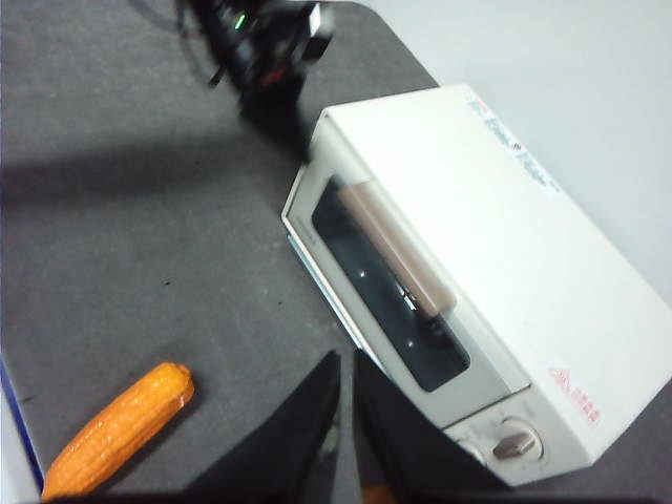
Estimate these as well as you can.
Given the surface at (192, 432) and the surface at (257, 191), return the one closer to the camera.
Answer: the surface at (192, 432)
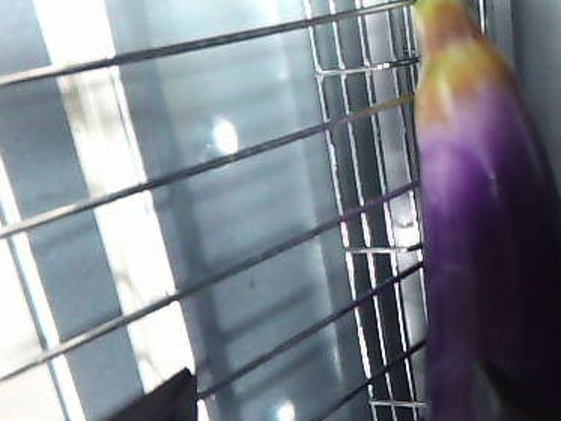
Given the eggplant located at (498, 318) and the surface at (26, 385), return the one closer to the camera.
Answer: the eggplant located at (498, 318)
